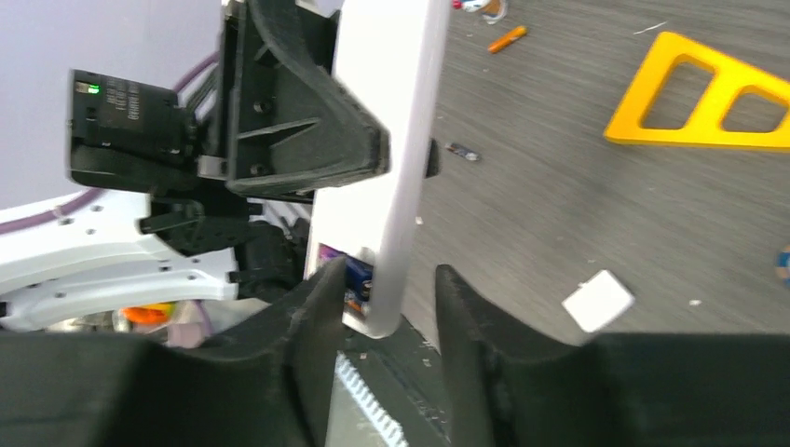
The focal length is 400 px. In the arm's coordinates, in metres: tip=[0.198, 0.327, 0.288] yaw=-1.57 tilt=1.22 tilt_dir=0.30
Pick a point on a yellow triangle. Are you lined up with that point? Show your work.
Yellow triangle: at (739, 78)
Going straight down, the gripper lands at: (389, 270)
Offset right in the image ≈ 0.128 m
Offset up in the image ≈ 0.159 m
Image right, in the arm's axes = (cos(yaw), sin(yaw)) = (cos(-1.57), sin(-1.57)) = (0.001, -1.000)
Image up, in the arm's axes = (-sin(yaw), cos(yaw)) = (1.000, 0.001)
Move = offset right × image right + offset up × image up = 0.128 × (0.001, -1.000) + 0.159 × (1.000, 0.001) = (0.159, -0.128) m
New position = tip + move = (0.198, 0.327) + (0.159, -0.128) = (0.357, 0.199) m
Distance to move = √(0.159² + (-0.128)²) = 0.204 m
Lined up (within 0.02 m)? 0.204 ≥ 0.02, so no
